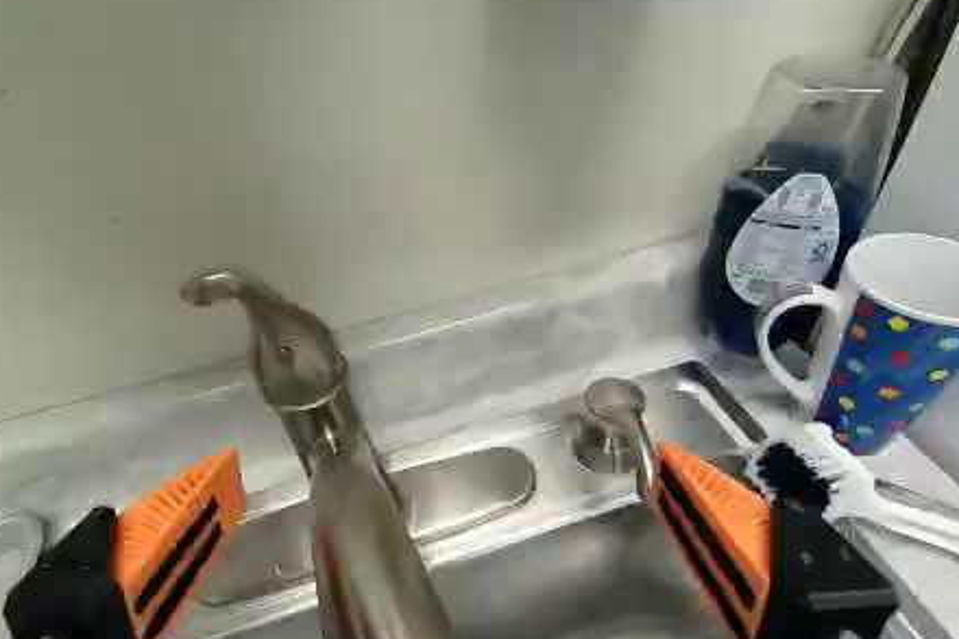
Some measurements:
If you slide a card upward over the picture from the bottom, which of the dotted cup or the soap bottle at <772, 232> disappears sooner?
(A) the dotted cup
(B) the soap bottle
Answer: A
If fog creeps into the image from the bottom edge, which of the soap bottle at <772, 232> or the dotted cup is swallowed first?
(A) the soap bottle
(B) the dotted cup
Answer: B
